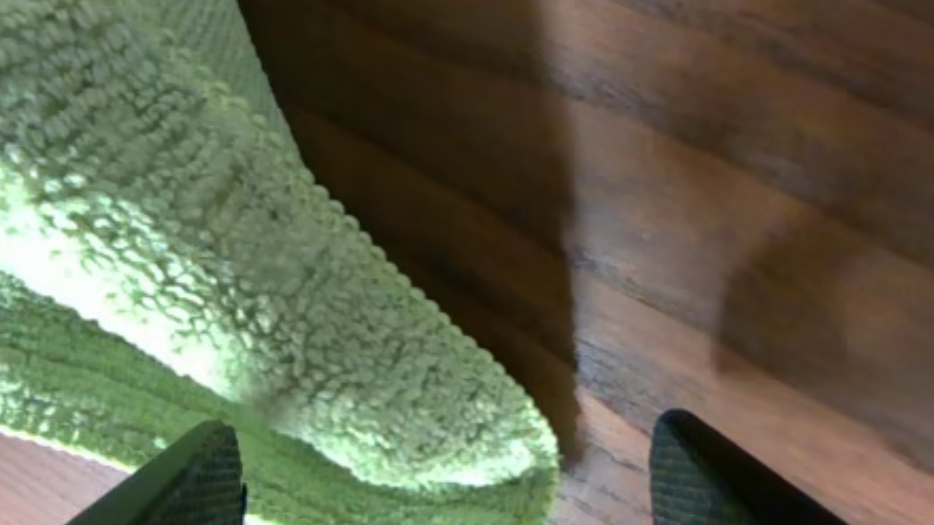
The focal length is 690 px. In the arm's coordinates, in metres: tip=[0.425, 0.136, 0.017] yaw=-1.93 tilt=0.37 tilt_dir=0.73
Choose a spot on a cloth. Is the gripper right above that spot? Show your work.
Cloth: pixel (71, 271)
Going straight down, the gripper lands at: (447, 440)
Gap right in the image ~ -0.038 m
Gap up in the image ~ 0.031 m
Image right, in the arm's axes = (cos(yaw), sin(yaw)) = (cos(-1.93), sin(-1.93)) = (-0.352, -0.936)
Image up, in the arm's axes = (-sin(yaw), cos(yaw)) = (0.936, -0.352)
Move = gap right * image right + gap up * image up = -0.038 * (-0.352, -0.936) + 0.031 * (0.936, -0.352) = (0.042, 0.025) m
Target = tip + move = (0.425, 0.136) + (0.042, 0.025) = (0.467, 0.161) m
Length of the move = sqrt(0.042**2 + 0.025**2) = 0.049 m
Lined up (within 0.02 m)? 0.049 >= 0.02, so no
